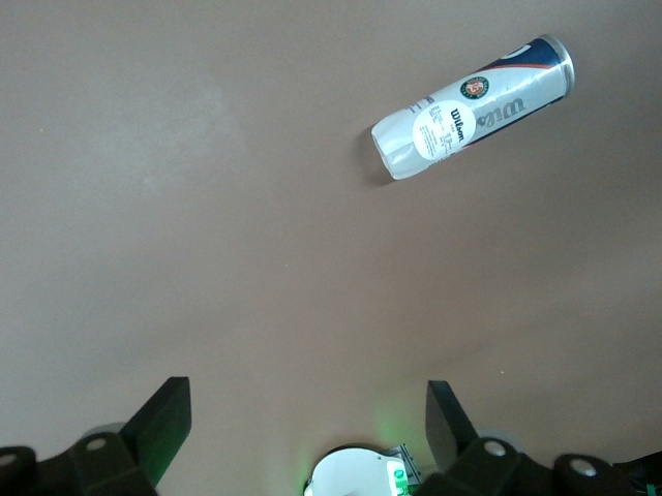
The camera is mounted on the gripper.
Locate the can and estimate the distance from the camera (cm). <471, 109>, 42.7 cm
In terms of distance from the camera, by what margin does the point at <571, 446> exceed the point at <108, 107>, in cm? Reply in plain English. How much farther the point at <571, 446> is than the point at <108, 107> from the camera: 21.2 cm.
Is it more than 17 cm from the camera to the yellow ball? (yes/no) There isn't a yellow ball in this view.
